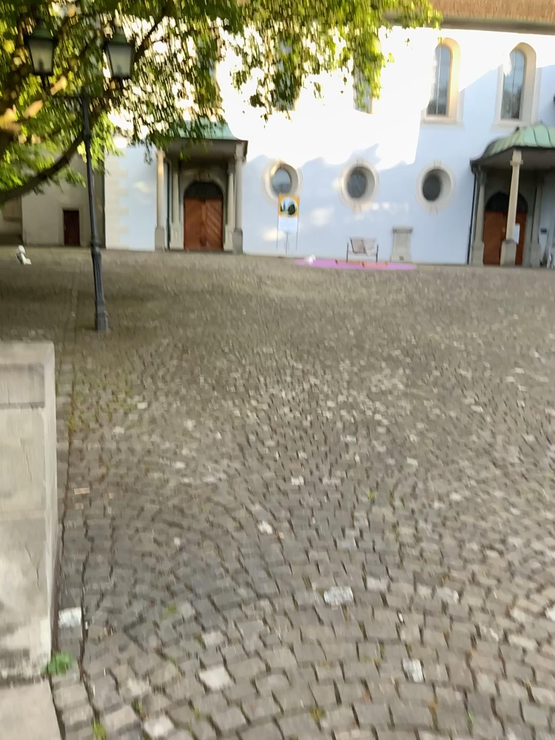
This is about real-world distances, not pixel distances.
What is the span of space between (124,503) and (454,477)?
1773 mm

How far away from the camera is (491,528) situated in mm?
2799

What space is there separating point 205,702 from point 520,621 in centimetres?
111

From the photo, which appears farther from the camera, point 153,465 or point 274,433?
point 274,433

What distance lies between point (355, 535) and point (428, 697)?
1.00 metres

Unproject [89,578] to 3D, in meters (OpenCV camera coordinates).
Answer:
(-0.69, 0.80, 2.29)

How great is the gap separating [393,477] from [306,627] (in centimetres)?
149

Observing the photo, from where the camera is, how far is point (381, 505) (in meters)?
3.03

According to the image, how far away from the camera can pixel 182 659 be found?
1868 millimetres

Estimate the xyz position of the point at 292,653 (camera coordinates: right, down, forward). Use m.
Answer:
(0.05, 0.90, 1.91)

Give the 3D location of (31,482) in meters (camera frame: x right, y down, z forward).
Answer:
(-0.70, 0.34, 1.75)

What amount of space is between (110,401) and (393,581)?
2930 mm

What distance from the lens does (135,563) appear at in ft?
7.92

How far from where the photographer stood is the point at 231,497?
3.08 metres

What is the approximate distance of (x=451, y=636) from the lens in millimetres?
2020

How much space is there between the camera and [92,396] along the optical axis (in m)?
4.75

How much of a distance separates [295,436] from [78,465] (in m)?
1.38

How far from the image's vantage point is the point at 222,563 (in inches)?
96.0

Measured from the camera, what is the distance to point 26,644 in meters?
1.75
